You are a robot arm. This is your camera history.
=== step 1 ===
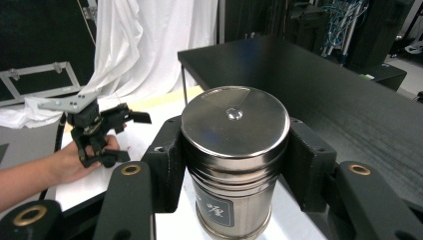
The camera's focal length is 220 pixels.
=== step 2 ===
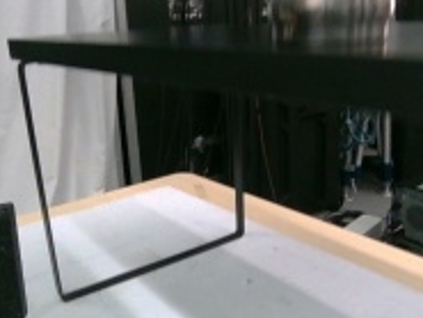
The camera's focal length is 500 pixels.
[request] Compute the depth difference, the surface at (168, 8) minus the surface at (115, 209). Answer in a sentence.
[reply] Along the optical axis, the surface at (168, 8) is offset behind the surface at (115, 209) by 57.7 inches.
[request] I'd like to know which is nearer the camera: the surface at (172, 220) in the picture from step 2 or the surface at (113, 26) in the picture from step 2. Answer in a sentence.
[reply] When the surface at (172, 220) in the picture from step 2 and the surface at (113, 26) in the picture from step 2 are compared by distance to the camera, the closer is the surface at (172, 220) in the picture from step 2.
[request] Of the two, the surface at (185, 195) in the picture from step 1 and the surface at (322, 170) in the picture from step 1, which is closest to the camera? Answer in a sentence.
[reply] The surface at (185, 195) in the picture from step 1 and the surface at (322, 170) in the picture from step 1 differ in depth, and the closer of them is the surface at (322, 170) in the picture from step 1.
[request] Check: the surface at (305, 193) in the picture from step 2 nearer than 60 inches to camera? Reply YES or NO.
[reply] NO
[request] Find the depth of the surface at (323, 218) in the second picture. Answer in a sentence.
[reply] The photo places the surface at (323, 218) in the second picture at a depth of 89.0 inches.
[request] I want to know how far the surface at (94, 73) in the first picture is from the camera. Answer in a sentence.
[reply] In camera coordinates, the surface at (94, 73) in the first picture has a depth of 66.2 inches.
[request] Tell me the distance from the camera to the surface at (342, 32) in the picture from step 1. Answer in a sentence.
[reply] The camera's distance to the surface at (342, 32) in the picture from step 1 comes out to 79.8 inches.
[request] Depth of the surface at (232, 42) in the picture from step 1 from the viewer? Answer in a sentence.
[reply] The distance between the lens and the surface at (232, 42) in the picture from step 1 is 16.2 inches.
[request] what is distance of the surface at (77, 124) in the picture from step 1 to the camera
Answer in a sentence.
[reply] Relative to the camera, the surface at (77, 124) in the picture from step 1 sits at a depth of 14.6 inches.
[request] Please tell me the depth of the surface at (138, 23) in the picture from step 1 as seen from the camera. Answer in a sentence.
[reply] Along the camera's viewing axis, the surface at (138, 23) in the picture from step 1 is 64.7 inches out.
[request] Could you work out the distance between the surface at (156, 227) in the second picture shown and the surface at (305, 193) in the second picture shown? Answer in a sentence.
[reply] The distance separating the surface at (156, 227) in the second picture shown and the surface at (305, 193) in the second picture shown is roughly 66.9 inches.
